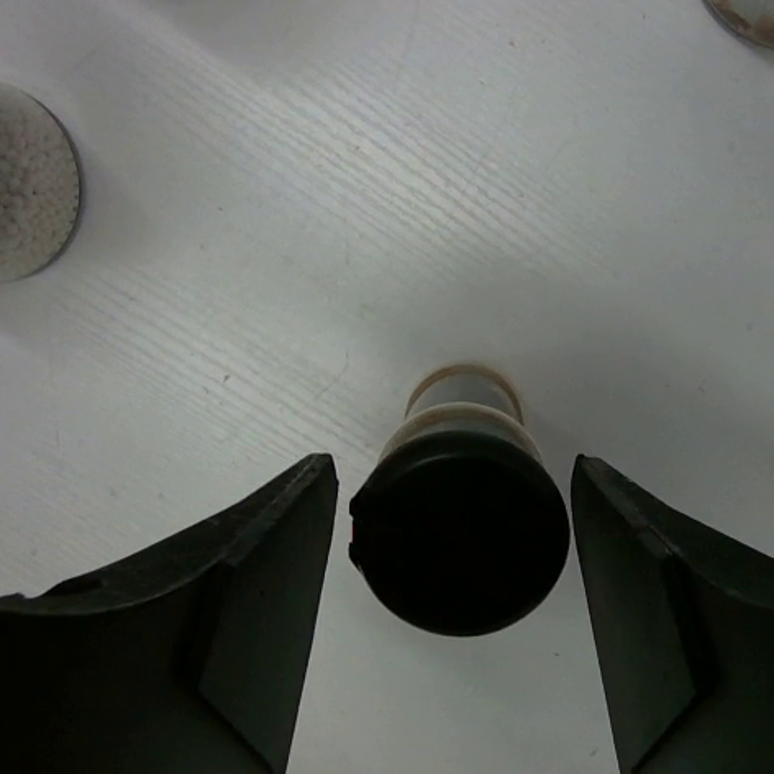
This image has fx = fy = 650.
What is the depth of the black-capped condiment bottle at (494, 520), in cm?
11.9
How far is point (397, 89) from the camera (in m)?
0.204
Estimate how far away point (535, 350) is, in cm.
21.7
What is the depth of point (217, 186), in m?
0.210
